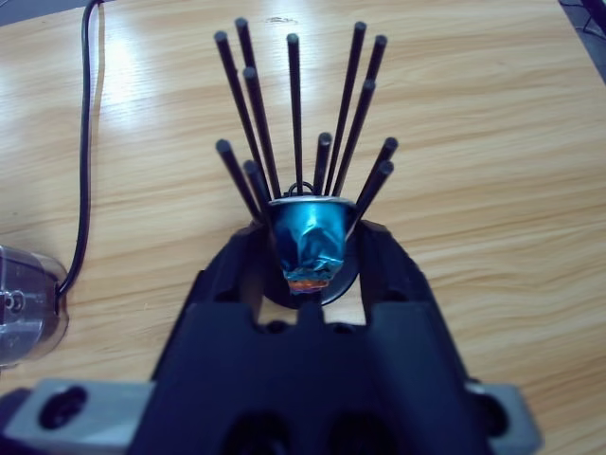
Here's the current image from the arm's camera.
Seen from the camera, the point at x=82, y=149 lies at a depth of 28.3cm.
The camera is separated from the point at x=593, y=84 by 31.9cm.
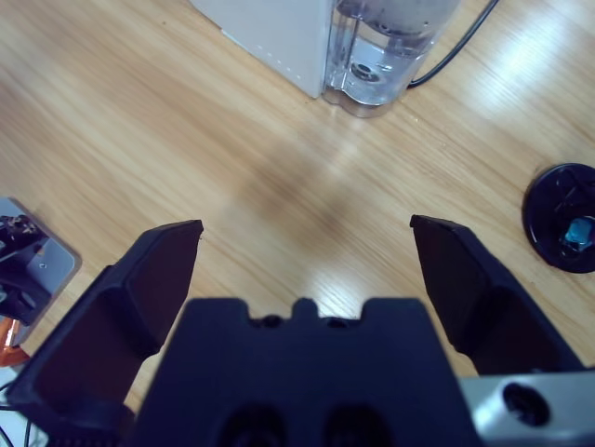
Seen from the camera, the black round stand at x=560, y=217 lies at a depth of 26.2cm.
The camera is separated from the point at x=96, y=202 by 27.5cm.
